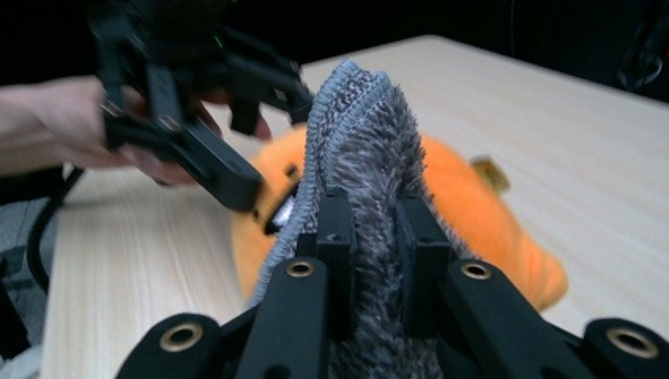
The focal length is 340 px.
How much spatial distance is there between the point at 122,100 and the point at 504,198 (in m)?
0.268

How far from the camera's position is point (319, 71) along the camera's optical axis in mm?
528

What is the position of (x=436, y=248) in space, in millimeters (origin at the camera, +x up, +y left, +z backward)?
(-12, -21, -70)

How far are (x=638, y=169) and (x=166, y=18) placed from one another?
14.95 inches

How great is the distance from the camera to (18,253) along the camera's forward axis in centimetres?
118.6

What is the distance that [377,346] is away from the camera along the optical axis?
79mm

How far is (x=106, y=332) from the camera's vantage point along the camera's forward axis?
20.5 cm

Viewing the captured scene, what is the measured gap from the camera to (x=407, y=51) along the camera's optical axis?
0.575 m

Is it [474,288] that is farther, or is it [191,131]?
[191,131]

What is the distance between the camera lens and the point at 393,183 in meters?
0.095

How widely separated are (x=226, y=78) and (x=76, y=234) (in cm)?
19.0

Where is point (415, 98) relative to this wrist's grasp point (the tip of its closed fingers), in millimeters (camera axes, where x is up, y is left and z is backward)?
(125, -96, -322)

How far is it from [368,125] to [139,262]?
226 millimetres

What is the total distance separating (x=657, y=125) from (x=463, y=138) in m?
0.200

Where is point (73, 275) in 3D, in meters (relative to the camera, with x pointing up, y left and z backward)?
(-0.060, 0.184, -0.240)

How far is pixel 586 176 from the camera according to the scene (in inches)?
11.58

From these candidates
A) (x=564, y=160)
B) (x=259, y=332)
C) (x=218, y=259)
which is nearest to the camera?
(x=259, y=332)

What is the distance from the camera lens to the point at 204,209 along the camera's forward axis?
289mm

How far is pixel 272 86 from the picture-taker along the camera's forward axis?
202 mm

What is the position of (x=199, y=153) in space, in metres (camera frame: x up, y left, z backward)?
(0.015, 0.055, -0.142)

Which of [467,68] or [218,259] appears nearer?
[218,259]

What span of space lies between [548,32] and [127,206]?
1526mm

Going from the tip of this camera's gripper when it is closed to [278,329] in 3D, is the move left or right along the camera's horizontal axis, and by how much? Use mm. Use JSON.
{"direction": "left", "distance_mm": 17}

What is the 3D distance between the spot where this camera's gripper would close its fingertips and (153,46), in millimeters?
139

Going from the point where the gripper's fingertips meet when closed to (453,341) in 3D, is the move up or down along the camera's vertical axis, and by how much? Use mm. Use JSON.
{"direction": "down", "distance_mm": 21}

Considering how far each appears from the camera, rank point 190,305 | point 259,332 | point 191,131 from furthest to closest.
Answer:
point 190,305, point 191,131, point 259,332

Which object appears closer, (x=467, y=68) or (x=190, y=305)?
(x=190, y=305)
